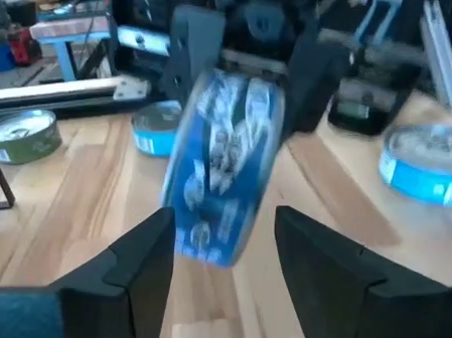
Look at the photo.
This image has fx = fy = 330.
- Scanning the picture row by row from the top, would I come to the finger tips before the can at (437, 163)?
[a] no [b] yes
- [a]
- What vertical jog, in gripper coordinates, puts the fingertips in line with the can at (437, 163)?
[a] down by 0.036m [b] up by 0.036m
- [a]
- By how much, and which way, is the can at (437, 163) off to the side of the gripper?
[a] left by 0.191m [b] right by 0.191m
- [b]
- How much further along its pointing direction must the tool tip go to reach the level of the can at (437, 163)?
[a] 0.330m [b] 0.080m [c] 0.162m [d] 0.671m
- [c]
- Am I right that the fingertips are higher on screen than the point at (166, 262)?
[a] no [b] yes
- [b]
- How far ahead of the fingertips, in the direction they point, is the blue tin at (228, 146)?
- 0.018m
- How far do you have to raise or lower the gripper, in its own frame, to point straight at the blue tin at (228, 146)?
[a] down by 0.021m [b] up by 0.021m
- [b]
